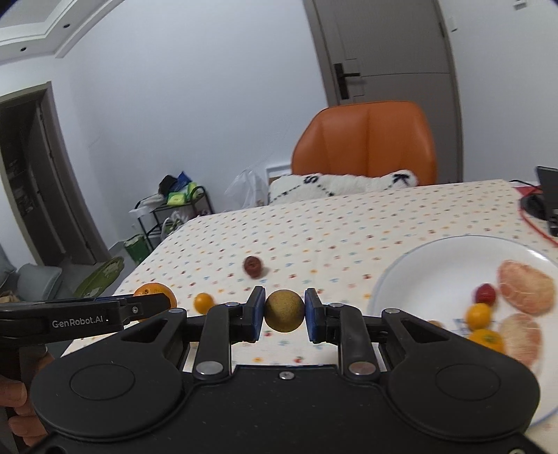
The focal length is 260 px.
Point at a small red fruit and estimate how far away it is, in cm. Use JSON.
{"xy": [485, 294], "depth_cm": 16.9}
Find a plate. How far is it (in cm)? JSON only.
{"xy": [412, 265], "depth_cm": 22.1}
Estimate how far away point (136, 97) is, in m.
1.609
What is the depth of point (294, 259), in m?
0.337
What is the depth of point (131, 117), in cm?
169.6
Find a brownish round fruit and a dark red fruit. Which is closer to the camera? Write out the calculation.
Brownish round fruit: pixel (284, 310), depth ≈ 12.0 cm
Dark red fruit: pixel (253, 265), depth ≈ 31.5 cm
Comparison: 12.0 < 31.5
Closer to the camera: brownish round fruit
